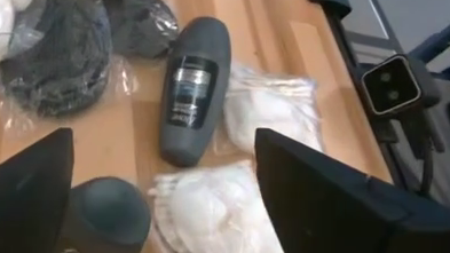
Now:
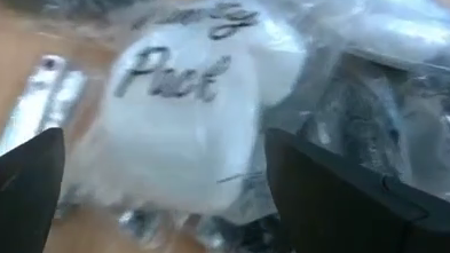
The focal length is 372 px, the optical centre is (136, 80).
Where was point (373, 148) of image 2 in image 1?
[88, 31]
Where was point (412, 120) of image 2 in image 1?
[116, 20]
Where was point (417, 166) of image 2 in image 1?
[120, 44]
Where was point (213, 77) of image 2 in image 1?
out of view
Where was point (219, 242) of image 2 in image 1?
[2, 89]
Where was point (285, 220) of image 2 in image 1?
on the gripper
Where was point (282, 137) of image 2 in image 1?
on the gripper
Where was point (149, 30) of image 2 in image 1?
out of view
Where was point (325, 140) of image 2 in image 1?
[60, 29]
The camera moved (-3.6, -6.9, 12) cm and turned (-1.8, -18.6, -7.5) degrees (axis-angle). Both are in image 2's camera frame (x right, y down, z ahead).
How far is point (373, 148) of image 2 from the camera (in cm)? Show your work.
Same point in image 1: (88, 31)
Lens distortion: small
Corrected for the turn = (88, 31) rotated by (1.8, 18.6, 7.5) degrees = (218, 20)
Disparity in x = 218 - 373 = -155 px
Pixels from centre = 218 - 136 = 82 px
Depth = (focal length * move right - pixels from centre * move ahead) / disparity = (372 * (-3.6) - 82 * 12) / (-155) = (-1339.2 - 984) / (-155) = -2323.2 / (-155) = 15.0 cm
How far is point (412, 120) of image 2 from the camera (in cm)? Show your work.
Same point in image 1: (116, 20)
Lens distortion: small
Corrected for the turn = (116, 20) rotated by (1.8, 18.6, 7.5) degrees = (249, 11)
Disparity in x = 249 - 412 = -163 px
Pixels from centre = 249 - 136 = 113 px
Depth = (focal length * move right - pixels from centre * move ahead) / disparity = (372 * (-3.6) - 113 * 12) / (-163) = (-1339.2 - 1356) / (-163) = -2695.2 / (-163) = 16.5 cm
